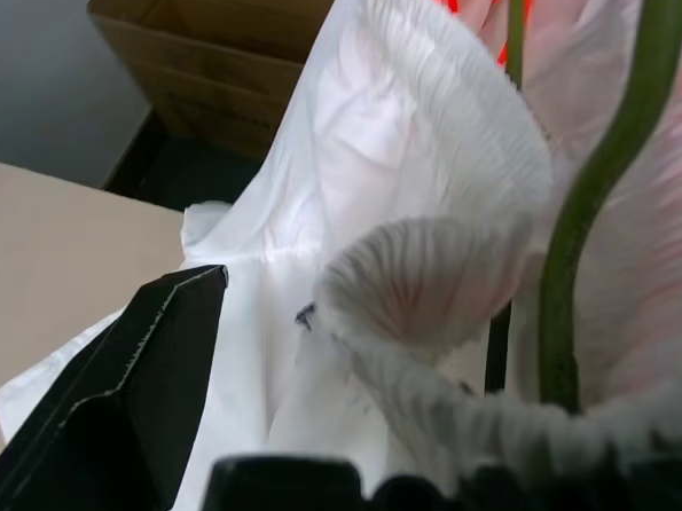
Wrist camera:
**Question:** How much distance separates the camera from the spot at pixel (x=189, y=438)? Tell me briefly.
**Answer:** Roughly 0.075 m.

**Question:** Does the spot at pixel (x=559, y=439) lie beyond 0.1 m of the camera?
**Answer:** No.

**Question:** please estimate depth for the spot at pixel (x=189, y=328)
Answer in a sentence.
**Answer:** The camera is 0.078 m from the spot at pixel (x=189, y=328).

**Question:** Estimate the camera's range to the spot at pixel (x=526, y=409). Tell me briefly.
**Answer:** About 0.064 m from the camera.

